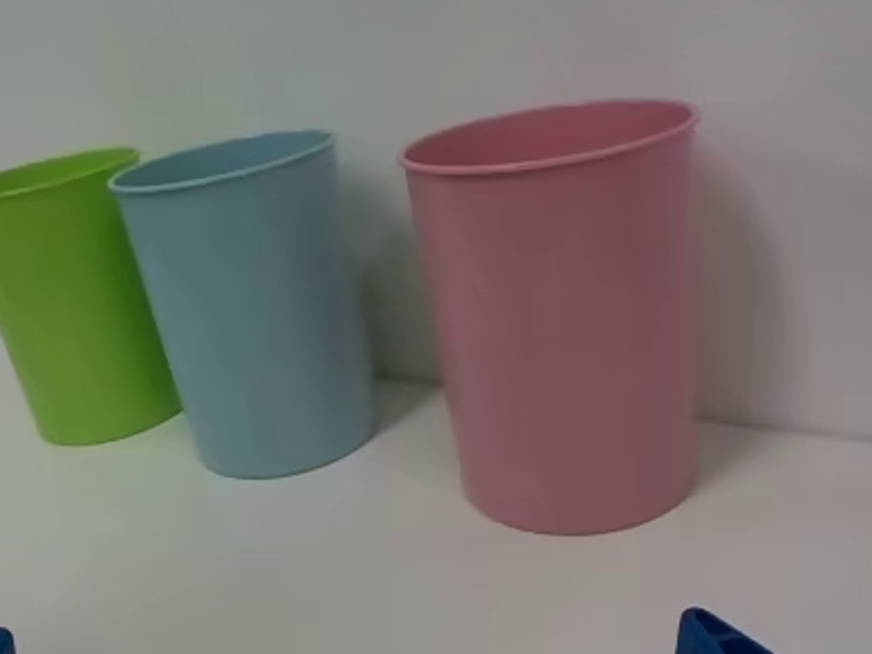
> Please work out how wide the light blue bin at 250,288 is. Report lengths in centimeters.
around 14.3 cm
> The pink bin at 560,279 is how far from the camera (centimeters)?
around 45.6 cm
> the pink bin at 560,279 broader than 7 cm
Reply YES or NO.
YES
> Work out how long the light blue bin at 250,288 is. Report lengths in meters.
around 0.266 m
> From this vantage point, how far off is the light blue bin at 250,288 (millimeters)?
around 593 mm
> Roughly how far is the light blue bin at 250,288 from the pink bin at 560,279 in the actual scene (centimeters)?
around 22.1 cm
